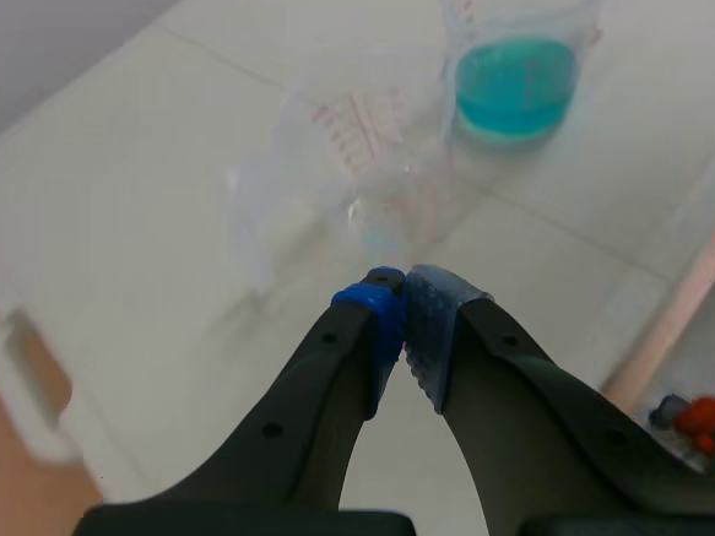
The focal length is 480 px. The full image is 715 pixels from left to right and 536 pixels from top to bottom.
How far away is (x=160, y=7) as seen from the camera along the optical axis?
0.664 metres

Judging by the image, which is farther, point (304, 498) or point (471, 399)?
point (471, 399)

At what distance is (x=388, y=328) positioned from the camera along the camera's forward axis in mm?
118

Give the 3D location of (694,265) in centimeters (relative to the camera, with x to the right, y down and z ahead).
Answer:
(18.1, -0.1, 25.5)

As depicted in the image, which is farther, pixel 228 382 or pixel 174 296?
pixel 174 296

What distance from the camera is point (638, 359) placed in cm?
24.0

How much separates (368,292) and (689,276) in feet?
0.729

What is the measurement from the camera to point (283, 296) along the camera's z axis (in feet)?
1.016

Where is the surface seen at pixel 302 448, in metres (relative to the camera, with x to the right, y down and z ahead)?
(-0.008, 0.025, 0.067)

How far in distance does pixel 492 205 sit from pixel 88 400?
283mm

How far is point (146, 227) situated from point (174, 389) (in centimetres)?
14.2

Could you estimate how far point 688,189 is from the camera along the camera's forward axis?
277 mm

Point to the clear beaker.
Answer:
(364, 164)

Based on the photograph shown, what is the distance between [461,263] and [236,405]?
6.17 inches

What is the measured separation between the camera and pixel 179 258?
13.68 inches

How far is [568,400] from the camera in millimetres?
73

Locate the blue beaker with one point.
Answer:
[518,60]

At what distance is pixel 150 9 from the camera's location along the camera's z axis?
2.155 feet
